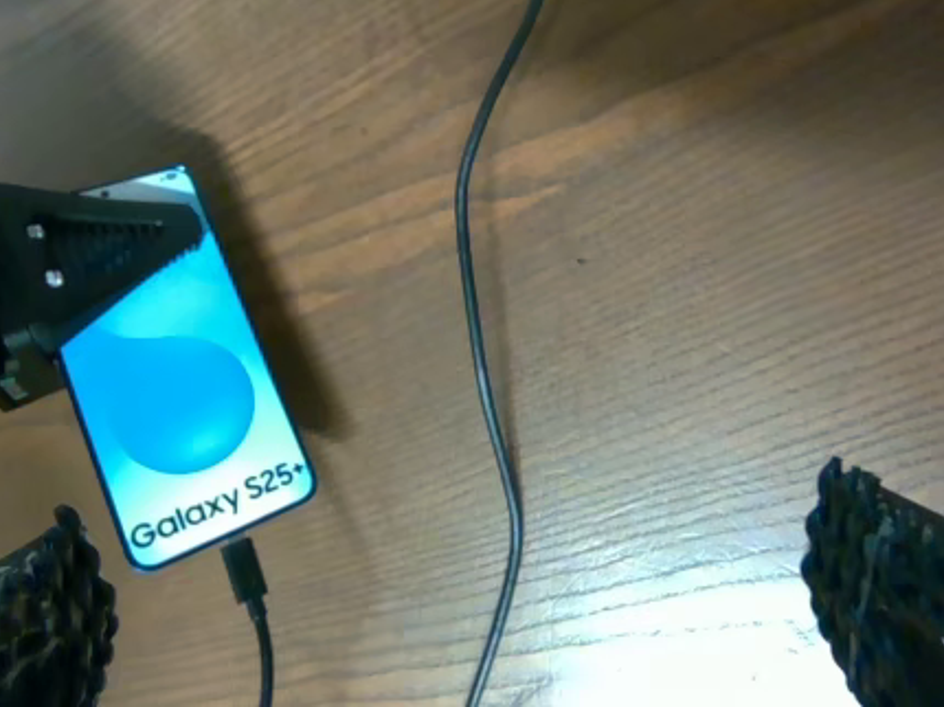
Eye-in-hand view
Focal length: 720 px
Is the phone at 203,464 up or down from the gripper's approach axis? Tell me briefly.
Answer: Move the gripper down.
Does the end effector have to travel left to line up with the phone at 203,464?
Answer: Yes
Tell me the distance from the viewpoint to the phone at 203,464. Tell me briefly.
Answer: Depth: 280 millimeters.
